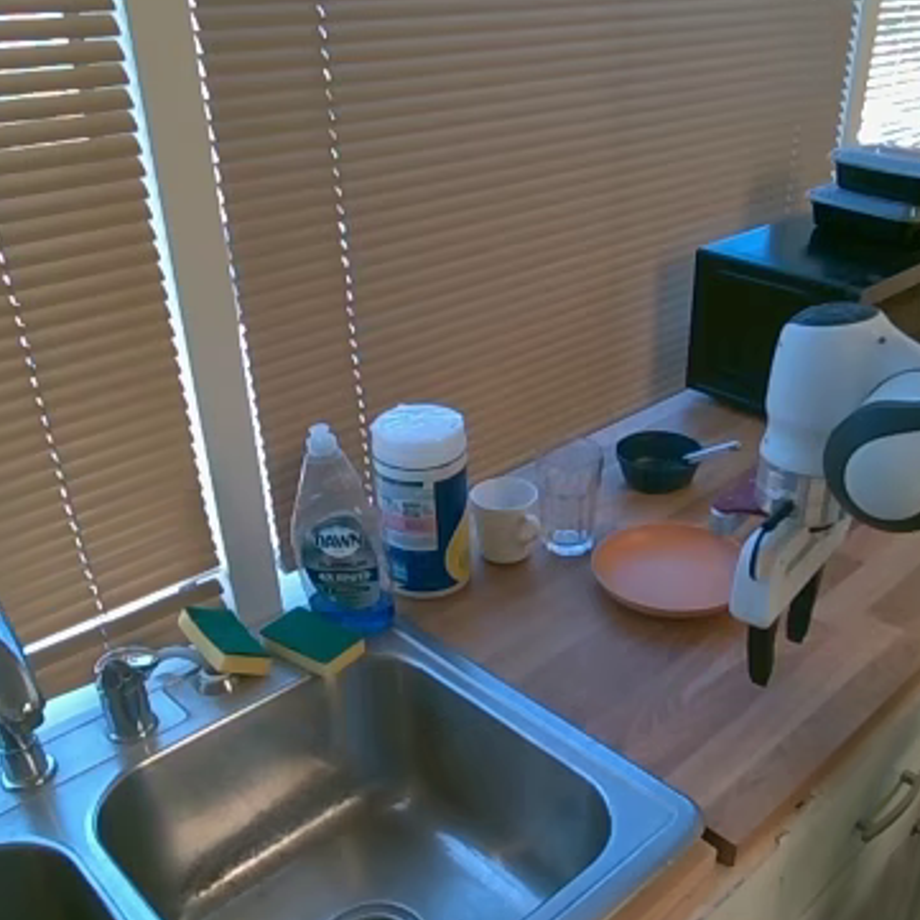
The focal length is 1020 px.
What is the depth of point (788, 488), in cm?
86.6
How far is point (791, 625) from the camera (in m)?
1.02
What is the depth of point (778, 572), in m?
0.86
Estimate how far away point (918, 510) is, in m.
0.73
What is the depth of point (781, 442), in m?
0.86
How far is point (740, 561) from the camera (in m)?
0.86
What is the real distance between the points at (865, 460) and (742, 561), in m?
0.16
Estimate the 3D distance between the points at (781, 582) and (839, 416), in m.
0.15
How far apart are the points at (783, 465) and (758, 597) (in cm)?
11.4
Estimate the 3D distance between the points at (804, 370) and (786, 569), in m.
0.17
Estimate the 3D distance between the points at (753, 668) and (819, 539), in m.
0.14
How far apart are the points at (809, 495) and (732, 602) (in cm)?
11.1
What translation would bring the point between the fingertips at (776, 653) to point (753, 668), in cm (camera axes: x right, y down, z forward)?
-3.2, 1.0, -3.8
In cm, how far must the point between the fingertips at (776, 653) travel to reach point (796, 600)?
5.7
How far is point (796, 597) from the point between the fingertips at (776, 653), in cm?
5.9
